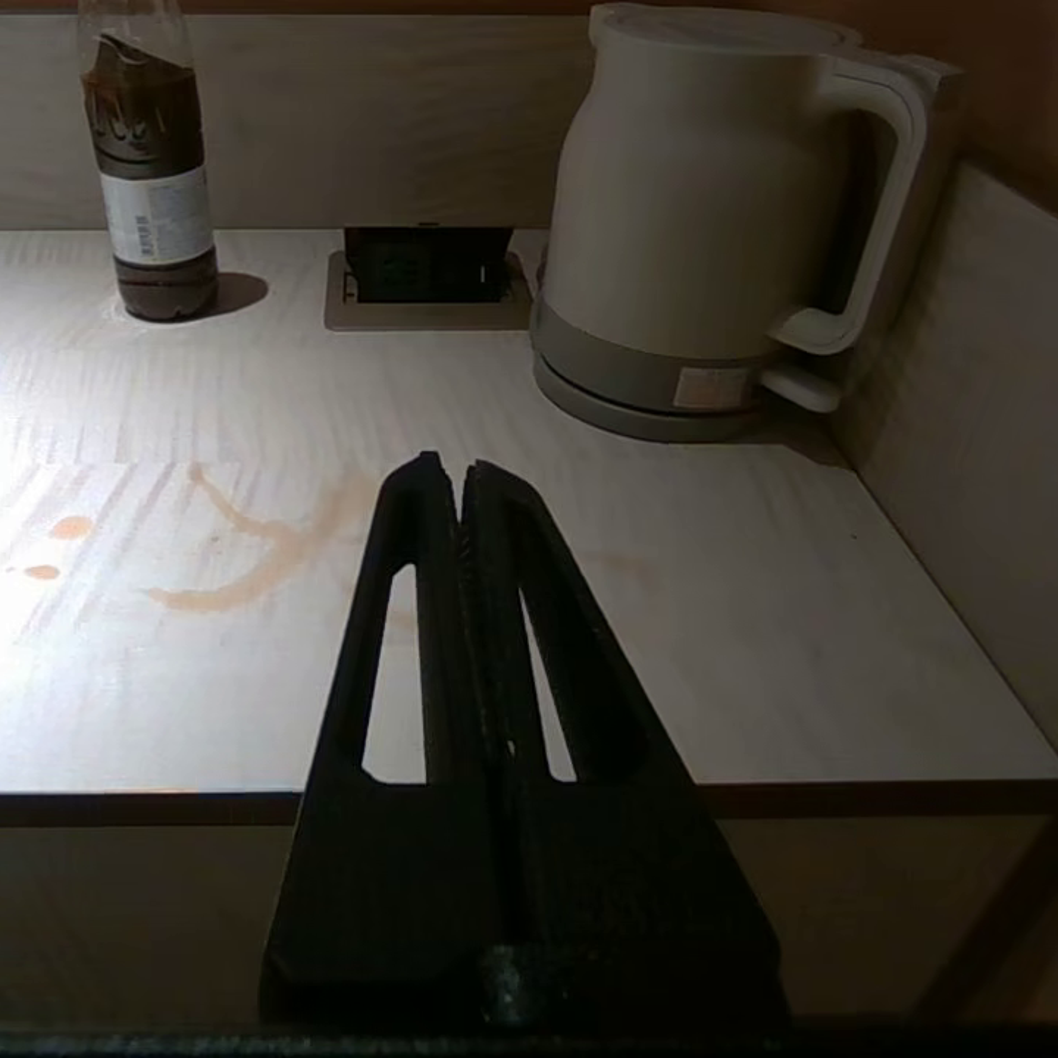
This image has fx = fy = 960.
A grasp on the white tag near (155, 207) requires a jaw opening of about 5.9 cm.
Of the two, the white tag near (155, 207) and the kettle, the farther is the white tag.
